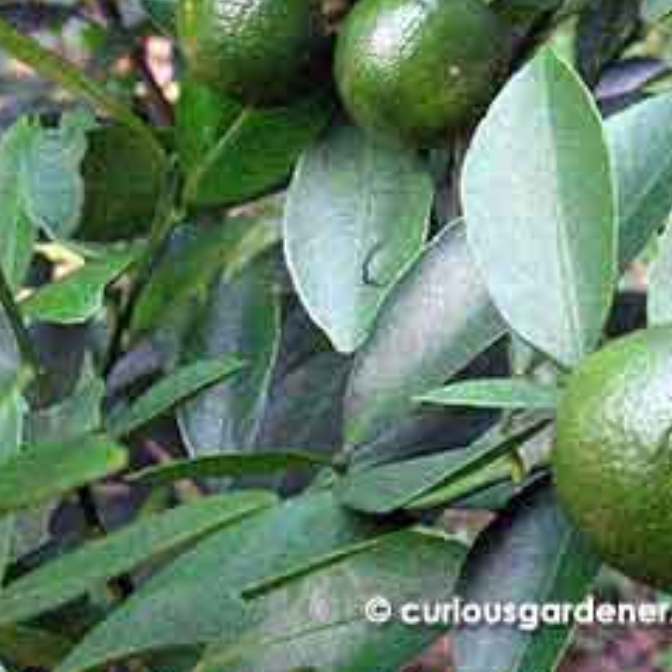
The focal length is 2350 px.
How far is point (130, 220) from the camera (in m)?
0.42
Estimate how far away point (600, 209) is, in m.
0.33
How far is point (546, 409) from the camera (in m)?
0.32
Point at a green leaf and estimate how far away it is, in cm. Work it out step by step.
Location: (552, 192)
Opposite edges: (532, 60), (558, 358)
Size in pixels = sqrt((558 - 532)**2 + (358 - 60)**2) = 299 px
Actual size ~ 4.2 cm
Depth = focal length * actual size / size in pixels = 2350 * 4.2 / 299 = 33.0 cm
